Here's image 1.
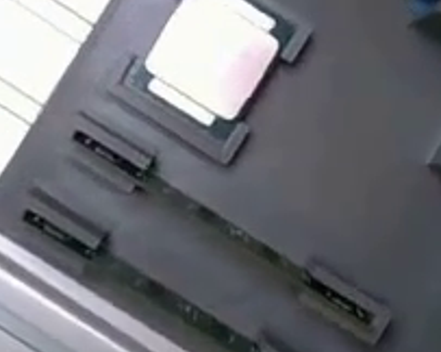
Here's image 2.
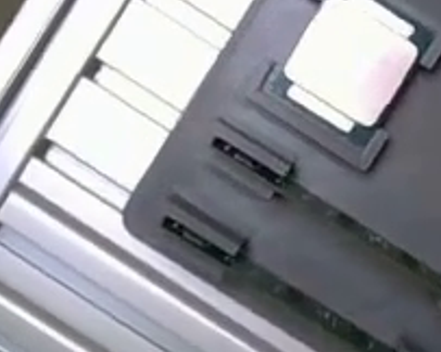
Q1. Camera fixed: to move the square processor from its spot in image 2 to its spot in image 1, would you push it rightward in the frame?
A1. No

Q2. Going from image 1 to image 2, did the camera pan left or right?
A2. Left

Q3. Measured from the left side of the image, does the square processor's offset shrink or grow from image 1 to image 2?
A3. Grow

